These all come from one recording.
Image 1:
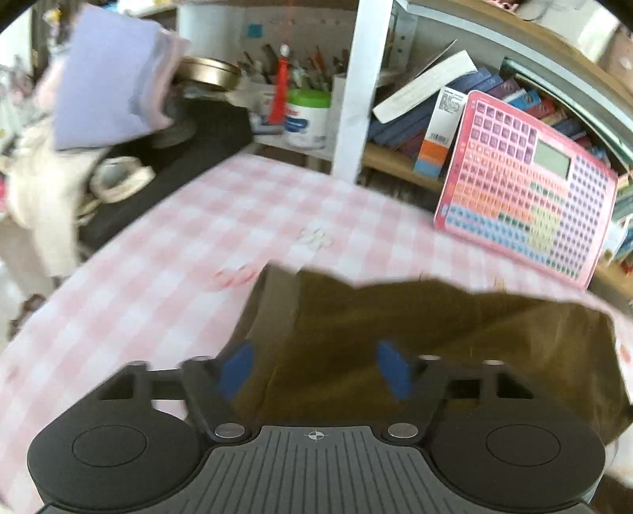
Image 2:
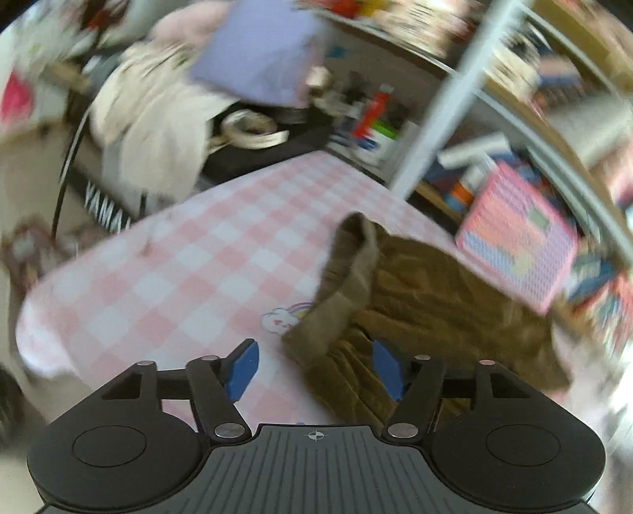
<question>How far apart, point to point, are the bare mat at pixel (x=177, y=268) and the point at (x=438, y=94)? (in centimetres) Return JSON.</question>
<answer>{"value_cm": 79.5}</answer>
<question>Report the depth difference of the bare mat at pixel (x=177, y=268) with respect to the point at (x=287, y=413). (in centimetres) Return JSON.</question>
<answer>{"value_cm": 4.3}</answer>
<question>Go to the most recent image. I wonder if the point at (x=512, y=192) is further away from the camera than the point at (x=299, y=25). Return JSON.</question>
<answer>{"value": true}</answer>
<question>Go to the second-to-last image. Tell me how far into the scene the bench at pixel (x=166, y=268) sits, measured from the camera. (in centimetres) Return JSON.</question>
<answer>{"value_cm": 27.8}</answer>
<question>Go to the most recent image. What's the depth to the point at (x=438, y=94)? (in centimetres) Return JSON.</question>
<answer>{"value_cm": 66.1}</answer>
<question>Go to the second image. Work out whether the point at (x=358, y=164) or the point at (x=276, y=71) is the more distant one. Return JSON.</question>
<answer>{"value": "point at (x=358, y=164)"}</answer>
